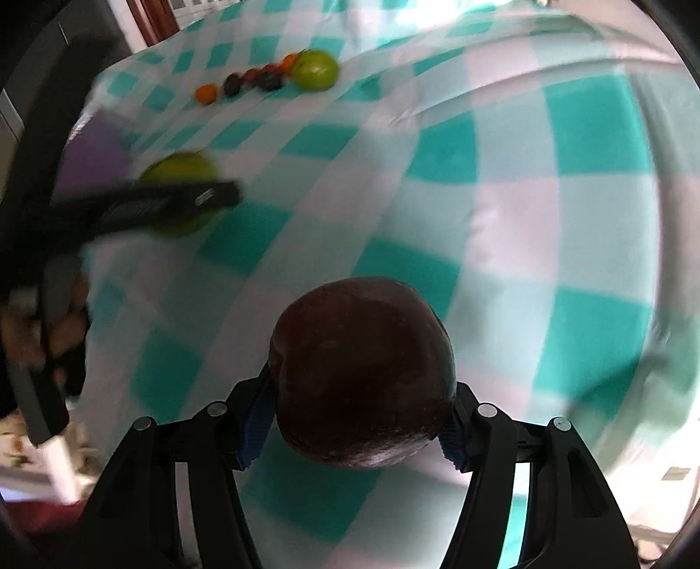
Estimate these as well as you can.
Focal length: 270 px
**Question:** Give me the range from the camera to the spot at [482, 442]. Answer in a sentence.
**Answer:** The depth of the spot at [482, 442] is 2.6 in.

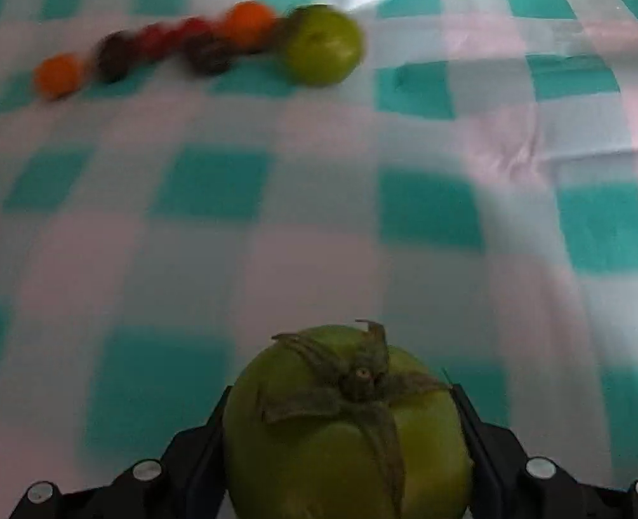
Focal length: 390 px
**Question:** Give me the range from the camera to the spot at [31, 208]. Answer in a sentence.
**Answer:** The depth of the spot at [31, 208] is 6.7 in.

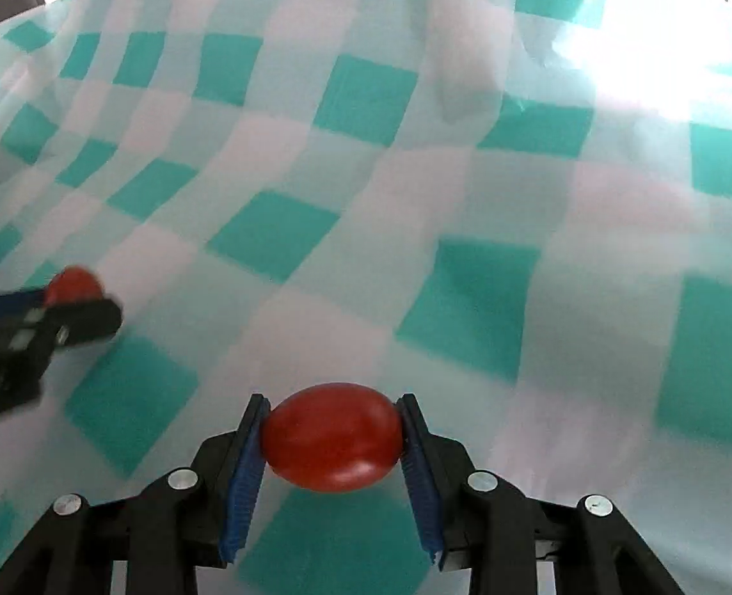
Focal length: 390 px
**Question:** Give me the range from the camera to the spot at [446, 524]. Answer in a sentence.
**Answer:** The depth of the spot at [446, 524] is 2.7 in.

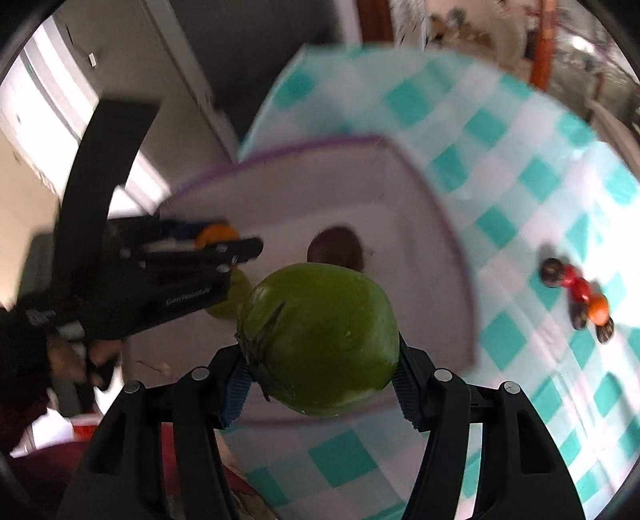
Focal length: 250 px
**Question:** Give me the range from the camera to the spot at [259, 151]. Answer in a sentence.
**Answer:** The depth of the spot at [259, 151] is 11.0 in.

